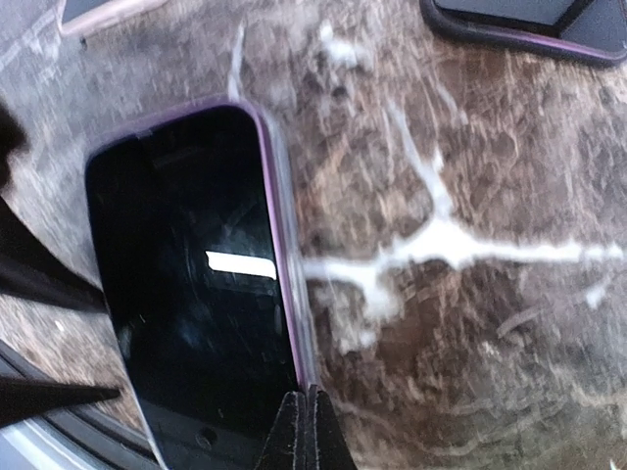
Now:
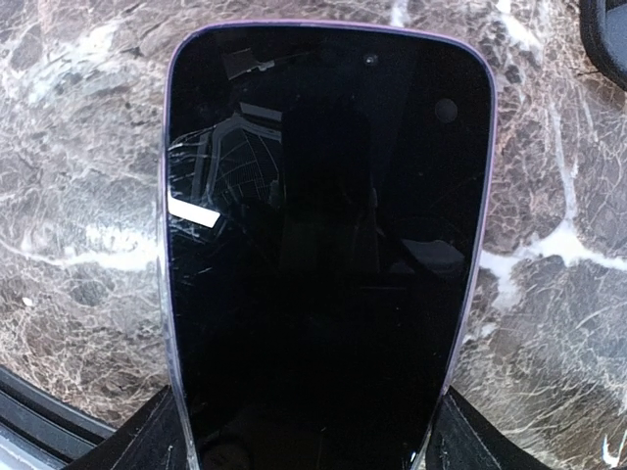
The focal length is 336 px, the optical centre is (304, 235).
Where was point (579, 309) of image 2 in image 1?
[495, 316]
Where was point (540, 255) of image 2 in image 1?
[410, 261]
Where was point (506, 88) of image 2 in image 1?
[334, 111]
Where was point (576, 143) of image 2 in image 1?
[434, 134]
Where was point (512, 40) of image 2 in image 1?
[337, 63]
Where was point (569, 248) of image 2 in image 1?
[454, 249]
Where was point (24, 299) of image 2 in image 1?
[56, 322]
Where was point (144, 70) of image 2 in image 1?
hidden
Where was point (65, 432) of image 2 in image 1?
[89, 428]
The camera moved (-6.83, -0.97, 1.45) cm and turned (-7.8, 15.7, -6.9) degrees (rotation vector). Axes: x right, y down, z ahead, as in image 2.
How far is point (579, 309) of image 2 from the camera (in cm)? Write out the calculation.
Same point in image 1: (495, 316)
Lens distortion: too large to triangulate
Estimated depth ~ 8.9 cm
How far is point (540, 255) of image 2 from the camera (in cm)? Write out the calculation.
Same point in image 1: (410, 261)
Lens distortion: too large to triangulate
Estimated depth ~ 8.6 cm
